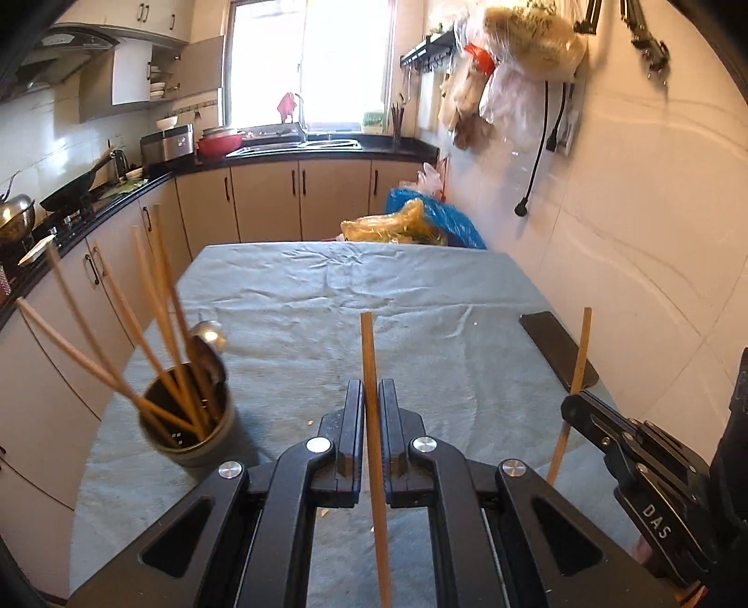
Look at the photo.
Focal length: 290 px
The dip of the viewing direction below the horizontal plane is 37°.
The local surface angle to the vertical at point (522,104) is 7°.
